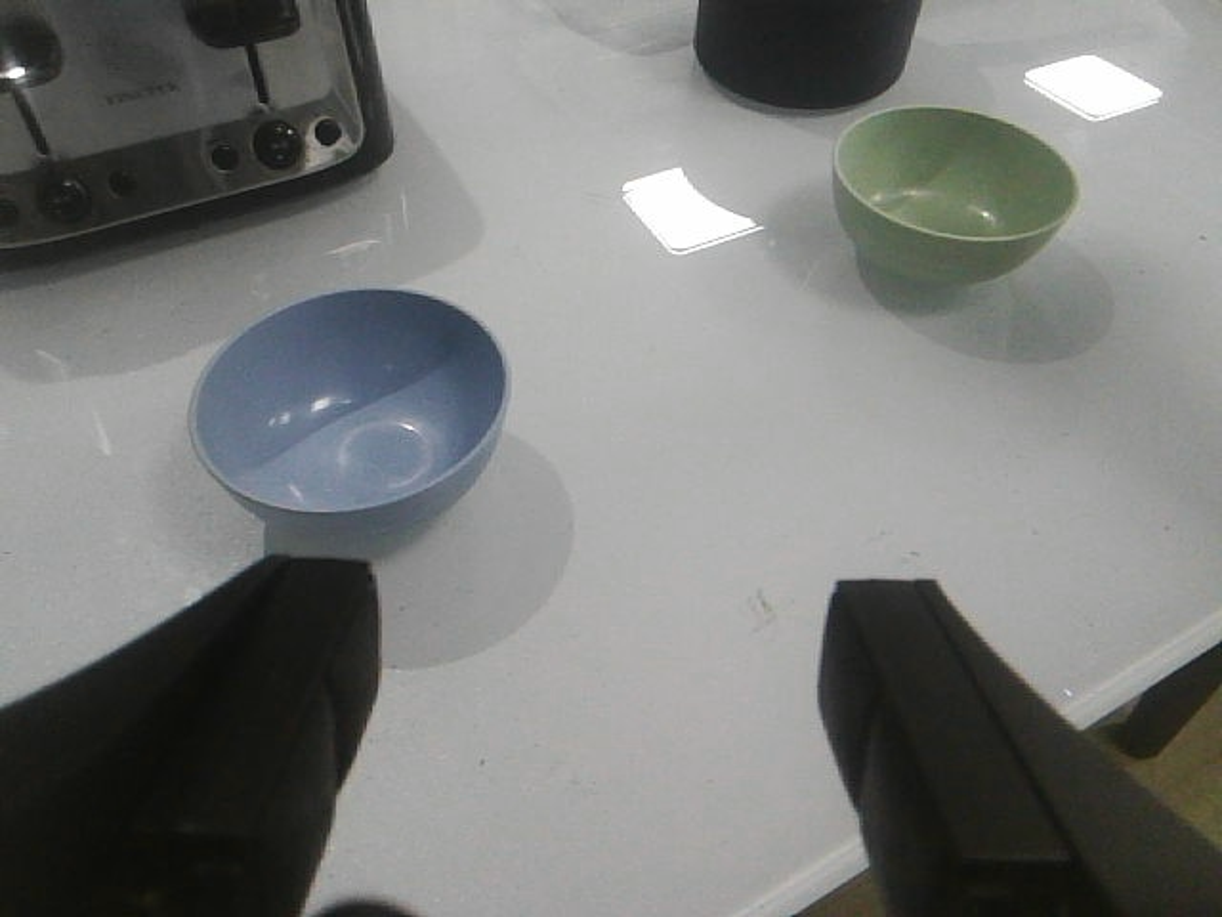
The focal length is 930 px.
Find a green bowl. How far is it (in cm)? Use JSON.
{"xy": [951, 195], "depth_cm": 58.7}
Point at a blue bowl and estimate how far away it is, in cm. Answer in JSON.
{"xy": [354, 409], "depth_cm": 44.9}
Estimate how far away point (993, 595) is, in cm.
39.8
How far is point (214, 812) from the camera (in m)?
0.07
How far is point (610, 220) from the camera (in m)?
0.57
